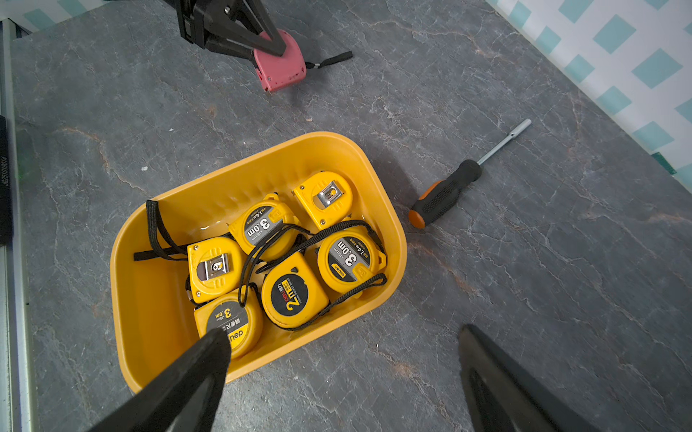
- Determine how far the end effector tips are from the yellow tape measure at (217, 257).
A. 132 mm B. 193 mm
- B
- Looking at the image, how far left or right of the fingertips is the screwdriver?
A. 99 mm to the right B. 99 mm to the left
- A
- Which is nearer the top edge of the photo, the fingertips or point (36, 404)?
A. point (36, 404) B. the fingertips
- B
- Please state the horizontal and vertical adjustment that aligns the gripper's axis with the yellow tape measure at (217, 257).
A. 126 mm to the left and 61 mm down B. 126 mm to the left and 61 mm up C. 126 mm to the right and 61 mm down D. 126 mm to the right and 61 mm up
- A
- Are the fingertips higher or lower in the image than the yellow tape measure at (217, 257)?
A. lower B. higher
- A
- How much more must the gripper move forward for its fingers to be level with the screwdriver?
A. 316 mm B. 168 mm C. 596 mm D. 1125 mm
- B
